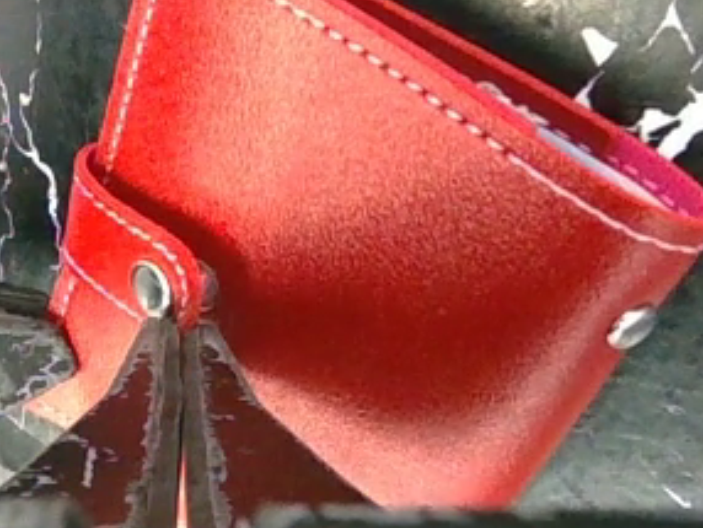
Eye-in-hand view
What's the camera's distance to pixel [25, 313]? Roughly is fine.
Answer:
0.16 m
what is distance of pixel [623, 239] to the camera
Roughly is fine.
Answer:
0.11 m
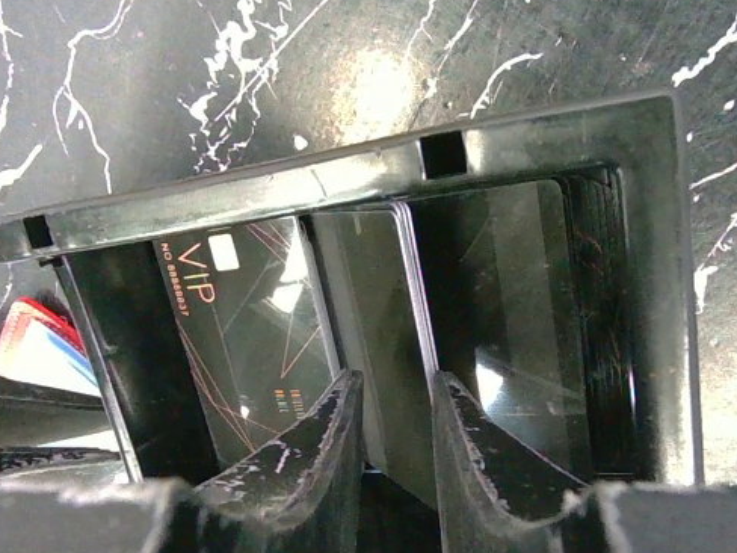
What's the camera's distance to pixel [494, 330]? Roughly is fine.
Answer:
0.17 m
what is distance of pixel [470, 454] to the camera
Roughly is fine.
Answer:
0.09 m
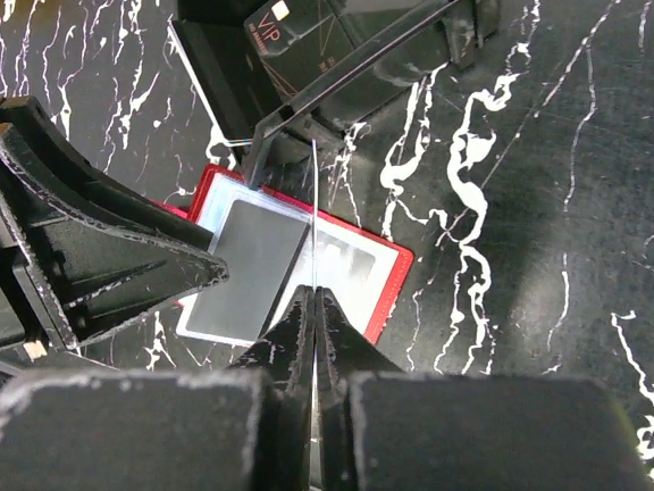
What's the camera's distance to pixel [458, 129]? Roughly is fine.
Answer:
0.26 m
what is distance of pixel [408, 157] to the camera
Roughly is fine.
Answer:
0.27 m
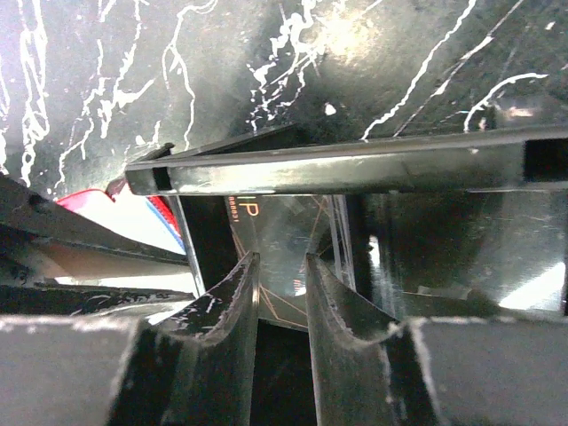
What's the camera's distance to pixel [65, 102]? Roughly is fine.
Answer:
0.23 m
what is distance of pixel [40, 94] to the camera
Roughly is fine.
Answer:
0.24 m
